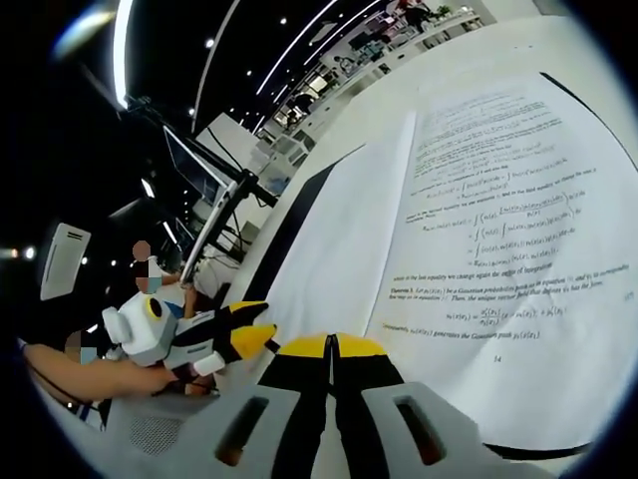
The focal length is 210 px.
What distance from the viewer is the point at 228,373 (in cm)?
23.2

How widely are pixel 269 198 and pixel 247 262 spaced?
273 mm

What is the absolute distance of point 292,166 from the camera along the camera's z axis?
3.208m

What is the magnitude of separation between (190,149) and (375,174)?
0.433 m

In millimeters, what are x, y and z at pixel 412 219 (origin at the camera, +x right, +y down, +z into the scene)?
(56, -17, 131)

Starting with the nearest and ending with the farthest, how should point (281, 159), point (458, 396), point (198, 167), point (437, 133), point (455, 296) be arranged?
point (458, 396)
point (455, 296)
point (437, 133)
point (198, 167)
point (281, 159)

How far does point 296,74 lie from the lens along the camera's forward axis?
13.985ft

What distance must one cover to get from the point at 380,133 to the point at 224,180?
35.0 centimetres

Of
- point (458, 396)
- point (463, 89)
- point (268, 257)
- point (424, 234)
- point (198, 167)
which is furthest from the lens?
point (198, 167)

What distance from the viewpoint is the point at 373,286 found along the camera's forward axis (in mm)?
126

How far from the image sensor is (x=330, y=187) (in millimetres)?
312

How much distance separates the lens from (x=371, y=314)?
0.115 meters

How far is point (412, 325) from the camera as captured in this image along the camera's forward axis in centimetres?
9.0

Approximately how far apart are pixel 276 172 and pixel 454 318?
3973 mm

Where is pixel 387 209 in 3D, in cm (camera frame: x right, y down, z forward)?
(4.7, -2.8, 16.1)

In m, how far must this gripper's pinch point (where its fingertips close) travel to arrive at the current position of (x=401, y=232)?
0.083

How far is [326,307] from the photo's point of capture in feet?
0.498

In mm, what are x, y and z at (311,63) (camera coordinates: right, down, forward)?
(-441, -4893, 4125)

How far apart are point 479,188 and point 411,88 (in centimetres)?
39.3

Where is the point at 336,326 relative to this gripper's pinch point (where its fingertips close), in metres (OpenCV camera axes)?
(0.002, -0.007, 0.006)

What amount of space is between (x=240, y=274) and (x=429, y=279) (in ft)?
1.475

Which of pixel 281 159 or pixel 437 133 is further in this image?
pixel 281 159

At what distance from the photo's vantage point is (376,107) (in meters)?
0.424

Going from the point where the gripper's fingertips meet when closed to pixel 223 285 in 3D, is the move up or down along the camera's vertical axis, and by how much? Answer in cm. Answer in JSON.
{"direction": "down", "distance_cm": 29.0}

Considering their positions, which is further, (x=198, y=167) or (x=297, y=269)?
(x=198, y=167)

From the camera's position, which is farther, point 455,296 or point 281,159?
point 281,159

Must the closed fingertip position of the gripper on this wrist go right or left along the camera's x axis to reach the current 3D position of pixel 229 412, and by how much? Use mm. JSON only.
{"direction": "left", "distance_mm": 33}
